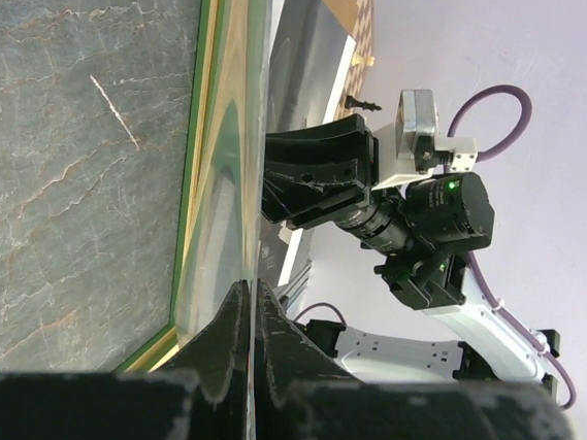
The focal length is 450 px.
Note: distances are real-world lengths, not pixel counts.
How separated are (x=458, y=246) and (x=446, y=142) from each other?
128 millimetres

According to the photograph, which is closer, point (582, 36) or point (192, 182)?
point (192, 182)

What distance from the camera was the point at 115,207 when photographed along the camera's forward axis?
0.978ft

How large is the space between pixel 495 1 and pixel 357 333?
26.25 inches

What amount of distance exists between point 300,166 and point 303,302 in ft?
2.584

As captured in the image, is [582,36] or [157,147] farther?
[582,36]

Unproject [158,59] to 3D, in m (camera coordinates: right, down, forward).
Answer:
(-0.093, -0.110, 0.301)

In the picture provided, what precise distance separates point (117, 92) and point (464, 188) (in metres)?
0.285

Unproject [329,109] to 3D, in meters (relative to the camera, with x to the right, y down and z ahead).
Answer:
(0.053, -0.168, 0.692)

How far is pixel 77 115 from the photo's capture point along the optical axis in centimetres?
24.3

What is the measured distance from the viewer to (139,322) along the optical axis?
37.1cm

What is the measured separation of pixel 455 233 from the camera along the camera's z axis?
0.403 metres

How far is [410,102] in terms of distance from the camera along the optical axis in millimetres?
341

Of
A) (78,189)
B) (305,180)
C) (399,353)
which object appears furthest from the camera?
(399,353)

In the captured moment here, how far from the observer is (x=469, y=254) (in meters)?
0.477

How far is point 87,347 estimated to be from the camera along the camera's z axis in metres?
0.308

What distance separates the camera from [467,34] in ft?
2.941

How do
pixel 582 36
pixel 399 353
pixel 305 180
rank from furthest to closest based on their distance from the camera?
1. pixel 582 36
2. pixel 399 353
3. pixel 305 180

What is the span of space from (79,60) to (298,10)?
1.067 ft

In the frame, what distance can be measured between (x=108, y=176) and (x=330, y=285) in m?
0.855

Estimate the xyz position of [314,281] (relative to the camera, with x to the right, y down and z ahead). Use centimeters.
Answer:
(4.8, 15.2, 110.2)

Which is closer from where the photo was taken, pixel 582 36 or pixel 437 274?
pixel 437 274

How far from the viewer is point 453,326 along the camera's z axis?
518 mm
